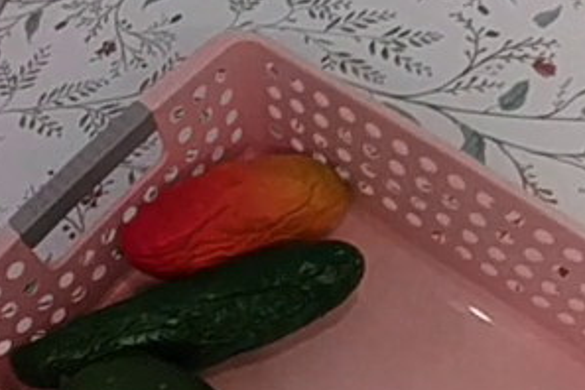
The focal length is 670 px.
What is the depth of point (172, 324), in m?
0.278
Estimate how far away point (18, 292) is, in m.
0.257
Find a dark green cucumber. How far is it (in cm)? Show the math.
Pixel: (217, 314)
Opposite edges: (178, 282), (206, 366)
Span in pixels = sqrt((206 - 178)^2 + (366 - 282)^2) = 89 px
Actual span ≈ 4.0 cm
Depth = focal length * actual span / span in pixels = 670 * 4.0 / 89 = 30.1 cm
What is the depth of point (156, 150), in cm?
30.7
